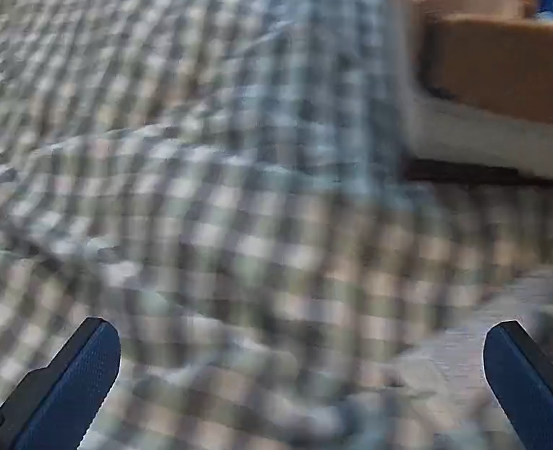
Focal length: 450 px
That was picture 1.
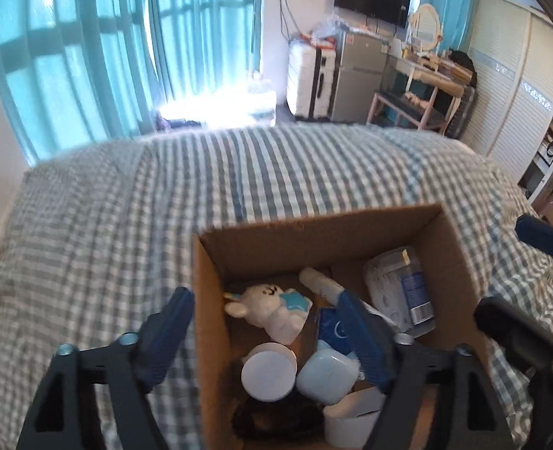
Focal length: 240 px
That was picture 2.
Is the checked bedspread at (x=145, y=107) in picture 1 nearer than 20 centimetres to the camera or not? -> No
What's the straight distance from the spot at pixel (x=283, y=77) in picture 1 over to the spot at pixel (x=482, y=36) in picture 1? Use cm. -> 12.6
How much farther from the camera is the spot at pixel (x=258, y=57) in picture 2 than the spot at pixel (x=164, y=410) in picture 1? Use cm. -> 153.9
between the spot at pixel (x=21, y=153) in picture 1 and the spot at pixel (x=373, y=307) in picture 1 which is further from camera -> spot at pixel (x=21, y=153) in picture 1
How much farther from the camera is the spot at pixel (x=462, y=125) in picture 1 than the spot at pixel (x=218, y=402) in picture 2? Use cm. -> 3.5
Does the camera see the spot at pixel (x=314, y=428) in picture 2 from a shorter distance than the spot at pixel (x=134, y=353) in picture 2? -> No
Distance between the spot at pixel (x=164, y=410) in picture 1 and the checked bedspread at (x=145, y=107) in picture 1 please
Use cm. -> 16.6
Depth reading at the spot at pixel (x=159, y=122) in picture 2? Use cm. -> 158.9
